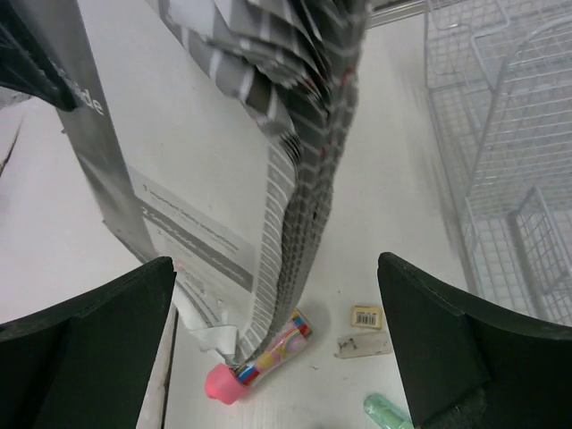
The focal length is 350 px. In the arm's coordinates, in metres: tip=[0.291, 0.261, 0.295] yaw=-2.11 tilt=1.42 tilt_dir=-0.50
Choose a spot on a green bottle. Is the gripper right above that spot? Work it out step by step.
Green bottle: at (384, 413)
Where the gripper would land: (351, 359)
Error right in the picture ≈ 0.028 m
Error up in the picture ≈ -0.051 m
Picture right, in the arm's axes = (cos(yaw), sin(yaw)) = (cos(-2.11), sin(-2.11)) = (-0.513, -0.858)
Picture up, in the arm's axes = (-sin(yaw), cos(yaw)) = (0.858, -0.513)
Move = error right · picture right + error up · picture up = 0.028 · (-0.513, -0.858) + (-0.051) · (0.858, -0.513) = (-0.058, 0.002) m
Target = tip + move = (0.291, 0.261) + (-0.058, 0.002) = (0.233, 0.263) m
Length of the move = √((-0.058)² + 0.002²) = 0.058 m
Lined up (within 0.02 m)? 0.058 ≥ 0.02, so no
